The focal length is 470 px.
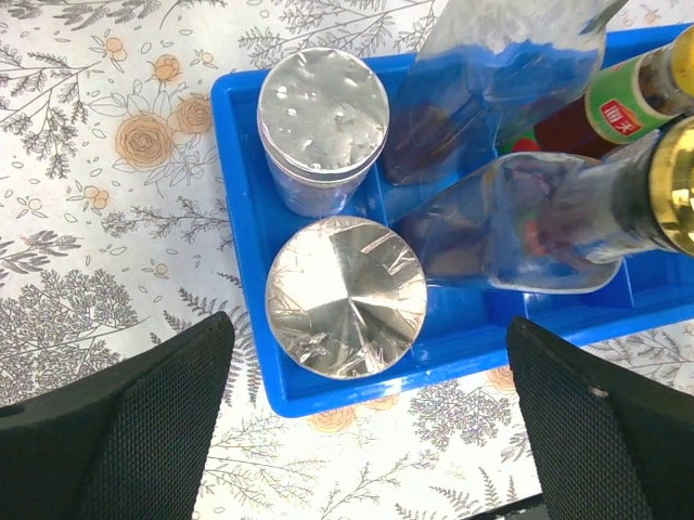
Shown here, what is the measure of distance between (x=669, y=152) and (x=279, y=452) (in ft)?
1.056

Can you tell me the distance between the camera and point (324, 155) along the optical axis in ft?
0.659

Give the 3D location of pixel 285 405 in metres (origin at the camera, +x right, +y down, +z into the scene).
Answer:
(-0.034, 0.082, 0.264)

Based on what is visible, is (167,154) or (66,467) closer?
(66,467)

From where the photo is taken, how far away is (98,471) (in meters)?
0.079

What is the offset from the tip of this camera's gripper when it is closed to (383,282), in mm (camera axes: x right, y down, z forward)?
(8, -11, 48)

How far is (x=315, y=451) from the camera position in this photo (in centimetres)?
34.9

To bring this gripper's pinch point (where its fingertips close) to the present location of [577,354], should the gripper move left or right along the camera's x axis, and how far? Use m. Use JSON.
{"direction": "right", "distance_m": 0.045}

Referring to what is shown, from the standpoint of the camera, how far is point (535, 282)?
16.6 centimetres

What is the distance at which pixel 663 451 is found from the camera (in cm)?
6.7

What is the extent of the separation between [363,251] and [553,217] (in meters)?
0.078

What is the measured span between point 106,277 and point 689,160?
0.344m

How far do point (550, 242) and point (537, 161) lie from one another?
3.2cm

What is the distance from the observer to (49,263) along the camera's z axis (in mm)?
334

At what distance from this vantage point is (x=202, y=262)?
345mm

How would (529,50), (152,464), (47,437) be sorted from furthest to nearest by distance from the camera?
(529,50)
(152,464)
(47,437)

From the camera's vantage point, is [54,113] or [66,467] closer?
[66,467]

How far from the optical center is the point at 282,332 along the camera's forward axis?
0.193m

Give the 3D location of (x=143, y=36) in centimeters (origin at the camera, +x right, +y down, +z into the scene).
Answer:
(-14.6, -16.2, 34.6)

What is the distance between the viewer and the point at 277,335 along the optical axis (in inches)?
7.60

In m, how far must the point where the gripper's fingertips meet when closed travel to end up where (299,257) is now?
0.057

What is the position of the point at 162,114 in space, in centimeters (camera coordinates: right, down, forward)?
(-13.3, -10.5, 34.6)

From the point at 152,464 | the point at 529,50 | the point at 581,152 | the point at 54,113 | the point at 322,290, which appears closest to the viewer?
the point at 152,464

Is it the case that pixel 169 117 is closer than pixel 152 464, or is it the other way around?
pixel 152 464

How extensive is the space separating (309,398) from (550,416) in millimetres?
176

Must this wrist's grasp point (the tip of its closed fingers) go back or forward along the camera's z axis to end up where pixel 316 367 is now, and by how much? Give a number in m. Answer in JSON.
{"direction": "forward", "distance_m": 0.044}

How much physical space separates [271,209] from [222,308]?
0.080 metres
